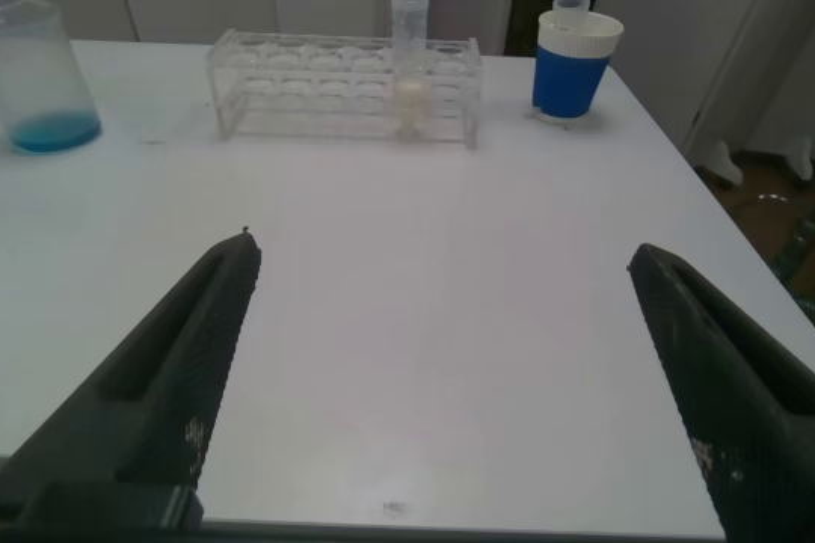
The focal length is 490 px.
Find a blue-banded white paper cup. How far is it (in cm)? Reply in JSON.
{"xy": [577, 50], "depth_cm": 44.3}
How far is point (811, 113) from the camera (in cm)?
164.6
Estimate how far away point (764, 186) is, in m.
1.65
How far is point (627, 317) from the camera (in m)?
0.30
